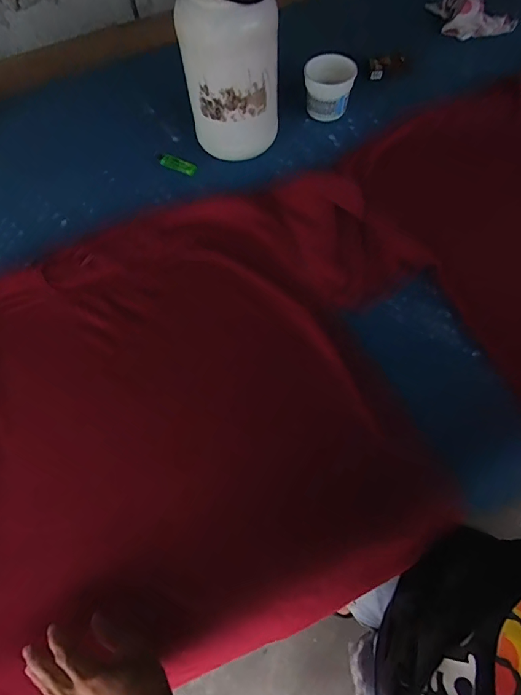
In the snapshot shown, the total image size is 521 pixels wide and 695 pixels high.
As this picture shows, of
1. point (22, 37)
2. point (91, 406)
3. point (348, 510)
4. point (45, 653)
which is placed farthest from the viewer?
point (22, 37)

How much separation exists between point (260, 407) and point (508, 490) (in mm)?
343

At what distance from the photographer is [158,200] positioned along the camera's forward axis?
2.293 feet

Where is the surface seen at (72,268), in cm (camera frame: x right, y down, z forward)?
(-30.0, -12.5, 63.4)

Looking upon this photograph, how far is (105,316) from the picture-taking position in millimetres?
604

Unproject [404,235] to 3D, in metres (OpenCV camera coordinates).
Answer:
(0.217, -0.169, 0.601)

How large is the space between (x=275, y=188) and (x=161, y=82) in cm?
39.0

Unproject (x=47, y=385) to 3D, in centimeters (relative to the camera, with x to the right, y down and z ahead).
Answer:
(-30.6, 5.5, 56.9)

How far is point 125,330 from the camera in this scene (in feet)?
1.970

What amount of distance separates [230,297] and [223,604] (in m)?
0.393

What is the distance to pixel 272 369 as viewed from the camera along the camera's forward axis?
567 mm

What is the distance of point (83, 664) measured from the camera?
0.365 m

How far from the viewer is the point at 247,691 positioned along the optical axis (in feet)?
3.562

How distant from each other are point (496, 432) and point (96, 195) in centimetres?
74.1

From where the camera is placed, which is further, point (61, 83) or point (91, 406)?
point (61, 83)

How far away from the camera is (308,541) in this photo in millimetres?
470

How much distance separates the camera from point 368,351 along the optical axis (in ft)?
1.887

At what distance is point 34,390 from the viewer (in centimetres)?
56.3

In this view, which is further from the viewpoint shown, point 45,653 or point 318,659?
point 318,659

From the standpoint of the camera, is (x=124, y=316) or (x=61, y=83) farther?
(x=61, y=83)

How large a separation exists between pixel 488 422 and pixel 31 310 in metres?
0.673

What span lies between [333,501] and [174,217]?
0.509 meters

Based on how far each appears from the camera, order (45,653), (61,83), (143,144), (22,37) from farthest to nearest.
(22,37), (61,83), (143,144), (45,653)
